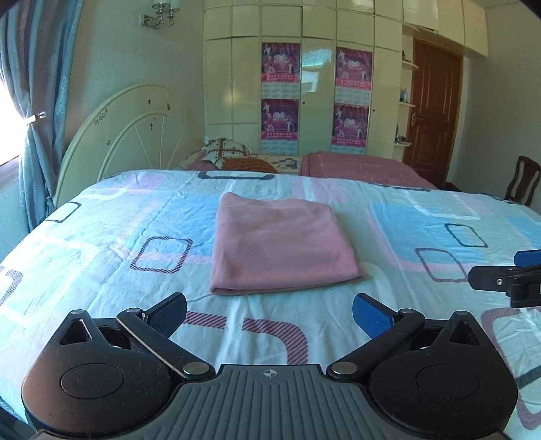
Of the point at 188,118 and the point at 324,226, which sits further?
the point at 188,118

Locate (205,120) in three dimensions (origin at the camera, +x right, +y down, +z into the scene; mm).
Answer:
(-712, -1242, 2492)

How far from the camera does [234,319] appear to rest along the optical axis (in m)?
0.343

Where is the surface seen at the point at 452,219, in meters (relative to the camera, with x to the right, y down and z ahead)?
(0.529, -0.049, 0.609)

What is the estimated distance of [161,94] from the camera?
1452 mm

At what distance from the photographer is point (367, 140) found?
8.400 feet

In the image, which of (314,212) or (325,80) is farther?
(325,80)

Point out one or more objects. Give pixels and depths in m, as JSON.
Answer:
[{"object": "bedsheet", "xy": [101, 244], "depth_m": 0.479}, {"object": "maroon checked cover", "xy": [358, 166], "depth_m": 1.760}]

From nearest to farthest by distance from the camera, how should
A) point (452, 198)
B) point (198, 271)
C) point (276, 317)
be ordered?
point (276, 317) < point (198, 271) < point (452, 198)

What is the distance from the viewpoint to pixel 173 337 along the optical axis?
312mm

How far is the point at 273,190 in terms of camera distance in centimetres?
72.0

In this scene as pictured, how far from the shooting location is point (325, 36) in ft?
6.408

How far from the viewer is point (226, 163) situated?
5.365 feet

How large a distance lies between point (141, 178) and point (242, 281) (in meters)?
0.632

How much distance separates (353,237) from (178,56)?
206.4cm

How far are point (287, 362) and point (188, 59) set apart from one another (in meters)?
2.431

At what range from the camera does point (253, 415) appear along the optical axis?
0.149 feet

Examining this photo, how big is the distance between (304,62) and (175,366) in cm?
276.5
